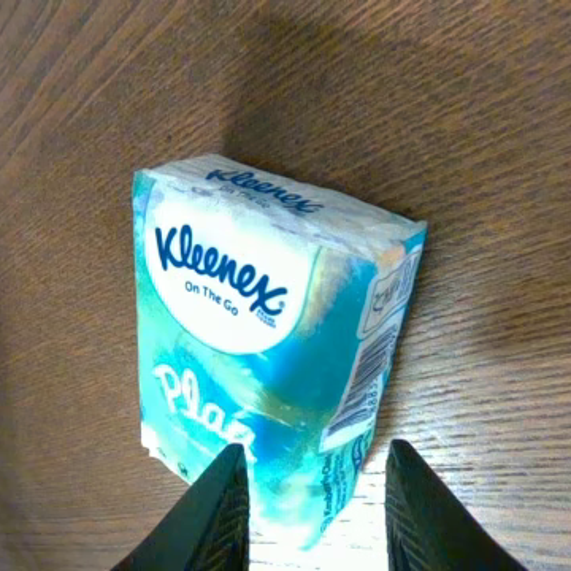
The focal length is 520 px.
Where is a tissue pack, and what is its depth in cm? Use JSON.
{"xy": [276, 264], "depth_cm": 8.3}
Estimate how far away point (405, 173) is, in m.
0.096
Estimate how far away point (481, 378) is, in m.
0.103
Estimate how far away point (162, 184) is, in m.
0.093
